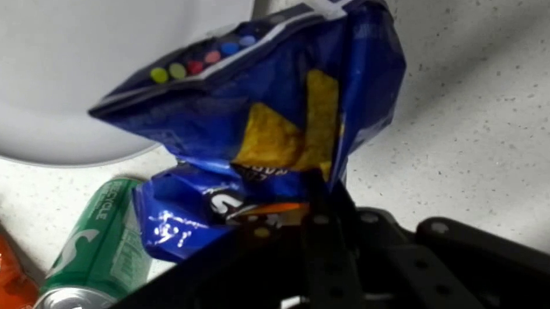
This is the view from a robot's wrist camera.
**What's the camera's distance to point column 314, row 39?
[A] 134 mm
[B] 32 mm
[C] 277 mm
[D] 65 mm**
A

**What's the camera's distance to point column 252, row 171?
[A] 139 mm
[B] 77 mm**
A

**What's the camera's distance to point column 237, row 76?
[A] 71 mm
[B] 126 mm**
B

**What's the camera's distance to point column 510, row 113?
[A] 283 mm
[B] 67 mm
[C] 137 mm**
A

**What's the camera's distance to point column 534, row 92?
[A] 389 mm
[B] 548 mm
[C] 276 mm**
C

